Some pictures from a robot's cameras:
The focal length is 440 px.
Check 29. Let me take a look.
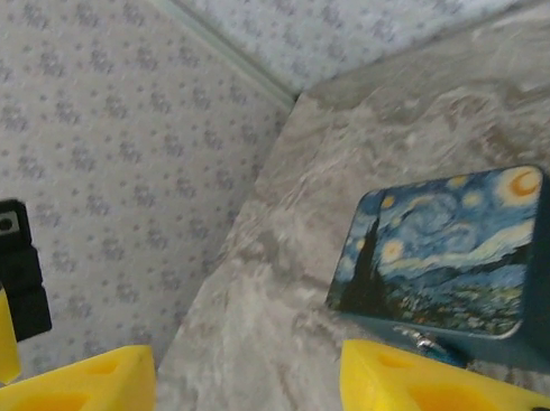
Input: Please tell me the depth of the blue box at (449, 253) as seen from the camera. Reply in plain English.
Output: I'd say 33.3cm.
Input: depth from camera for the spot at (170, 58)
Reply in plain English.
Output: Around 83.3cm.
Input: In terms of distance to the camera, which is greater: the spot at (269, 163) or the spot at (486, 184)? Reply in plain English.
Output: The spot at (269, 163), by depth.
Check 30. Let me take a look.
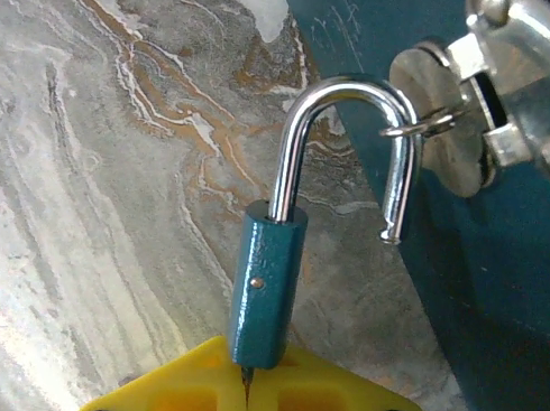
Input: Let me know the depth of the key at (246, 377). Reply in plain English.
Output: Depth: 7.6cm.
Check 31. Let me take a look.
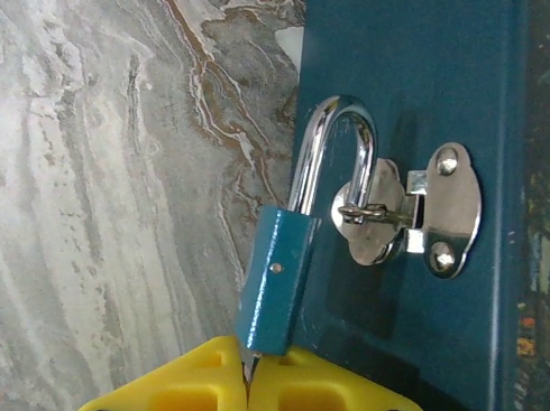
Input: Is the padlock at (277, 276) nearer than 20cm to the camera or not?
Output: yes
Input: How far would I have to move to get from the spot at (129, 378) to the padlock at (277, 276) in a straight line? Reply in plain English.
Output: My estimate is 6.0cm.
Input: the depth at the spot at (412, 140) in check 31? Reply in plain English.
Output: Maybe 9.2cm.
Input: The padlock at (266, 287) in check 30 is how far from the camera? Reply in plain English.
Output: It's 7.1cm away.
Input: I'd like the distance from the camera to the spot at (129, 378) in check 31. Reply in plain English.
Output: Approximately 11.2cm.
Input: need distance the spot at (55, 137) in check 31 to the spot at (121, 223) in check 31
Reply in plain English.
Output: They're about 2.7cm apart.
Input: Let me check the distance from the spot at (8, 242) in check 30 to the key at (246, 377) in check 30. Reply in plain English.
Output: roughly 6.4cm
